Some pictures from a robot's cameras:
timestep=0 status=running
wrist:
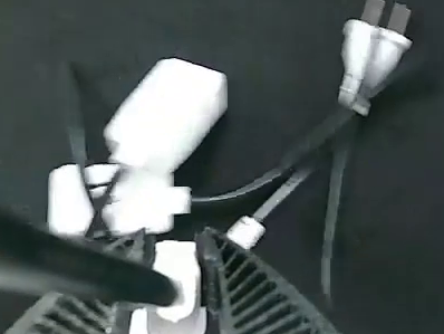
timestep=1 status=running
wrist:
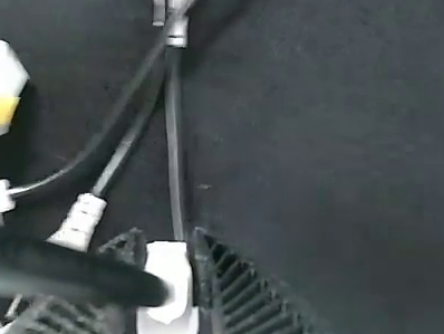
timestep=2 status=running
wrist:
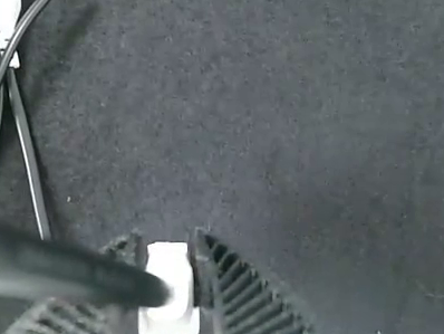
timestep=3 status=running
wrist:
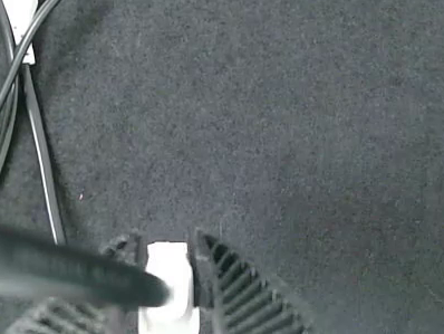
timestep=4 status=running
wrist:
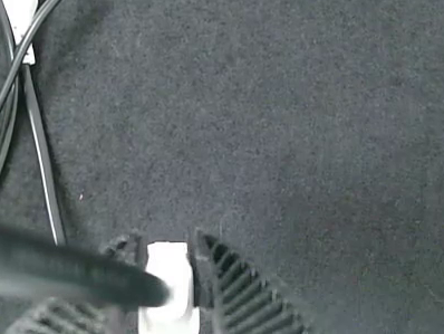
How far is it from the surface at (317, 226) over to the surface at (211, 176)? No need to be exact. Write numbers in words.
forty-six millimetres

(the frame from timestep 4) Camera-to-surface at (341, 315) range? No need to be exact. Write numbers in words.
one hundred ninety-four millimetres

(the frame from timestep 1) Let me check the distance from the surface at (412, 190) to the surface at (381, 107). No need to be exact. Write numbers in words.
thirty-four millimetres

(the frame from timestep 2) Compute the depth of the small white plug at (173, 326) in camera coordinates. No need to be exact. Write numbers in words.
one hundred seventeen millimetres

